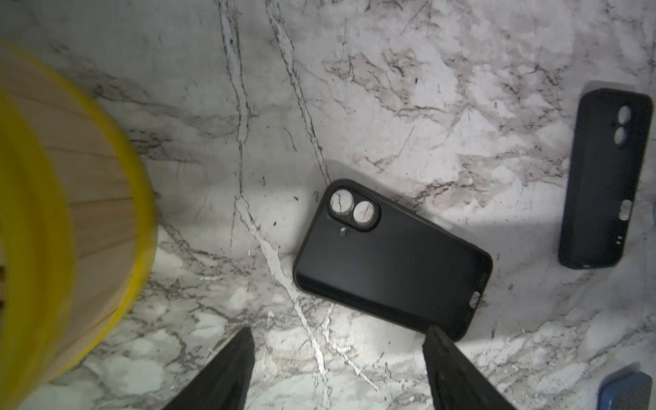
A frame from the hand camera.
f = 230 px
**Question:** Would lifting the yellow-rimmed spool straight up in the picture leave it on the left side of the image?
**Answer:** Yes.

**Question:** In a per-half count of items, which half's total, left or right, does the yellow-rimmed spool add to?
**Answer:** Left.

